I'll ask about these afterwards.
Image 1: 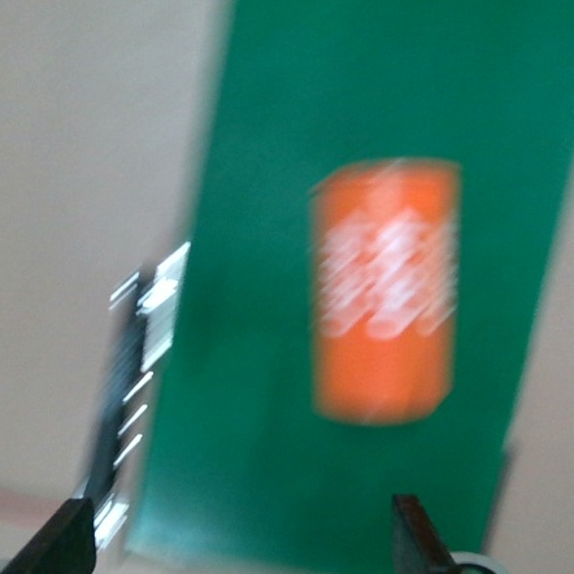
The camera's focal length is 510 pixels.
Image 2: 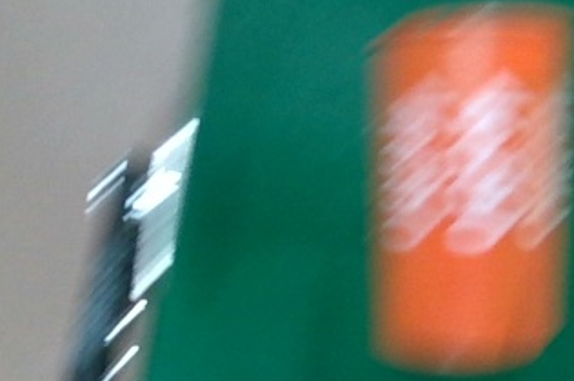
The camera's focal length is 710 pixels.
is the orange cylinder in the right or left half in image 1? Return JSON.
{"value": "right"}
